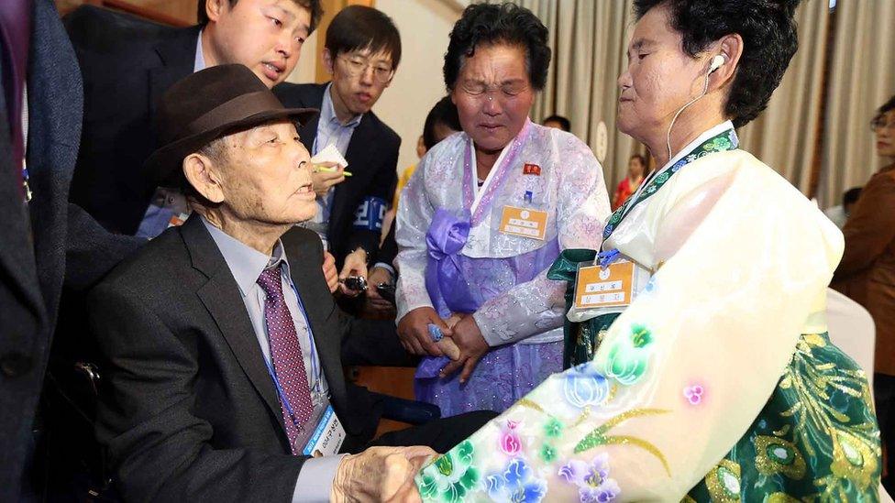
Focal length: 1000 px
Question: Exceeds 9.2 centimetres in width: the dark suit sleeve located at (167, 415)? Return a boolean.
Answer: true

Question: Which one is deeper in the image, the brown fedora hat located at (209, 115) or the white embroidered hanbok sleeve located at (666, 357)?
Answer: It would be the brown fedora hat.

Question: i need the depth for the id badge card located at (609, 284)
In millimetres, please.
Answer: It's about 1242 millimetres away.

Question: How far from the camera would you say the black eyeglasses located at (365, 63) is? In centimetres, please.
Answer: Estimated at 244.5 centimetres.

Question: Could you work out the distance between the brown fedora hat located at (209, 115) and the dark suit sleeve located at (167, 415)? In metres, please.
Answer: Looks like 0.420 metres.

